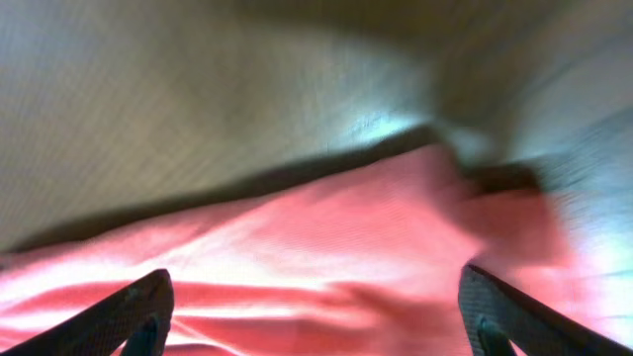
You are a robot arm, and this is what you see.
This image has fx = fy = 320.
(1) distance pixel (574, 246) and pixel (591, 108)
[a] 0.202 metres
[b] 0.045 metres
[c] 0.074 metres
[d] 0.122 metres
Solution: b
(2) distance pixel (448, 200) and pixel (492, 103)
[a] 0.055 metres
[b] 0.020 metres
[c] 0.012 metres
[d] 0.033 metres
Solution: d
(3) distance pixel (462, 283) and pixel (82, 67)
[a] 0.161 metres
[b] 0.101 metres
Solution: a
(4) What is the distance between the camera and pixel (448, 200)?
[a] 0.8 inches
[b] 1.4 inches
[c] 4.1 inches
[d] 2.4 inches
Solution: c
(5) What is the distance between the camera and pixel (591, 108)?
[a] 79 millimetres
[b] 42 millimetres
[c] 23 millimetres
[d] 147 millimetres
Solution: a
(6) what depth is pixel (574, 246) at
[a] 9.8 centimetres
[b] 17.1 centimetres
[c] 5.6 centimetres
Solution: a
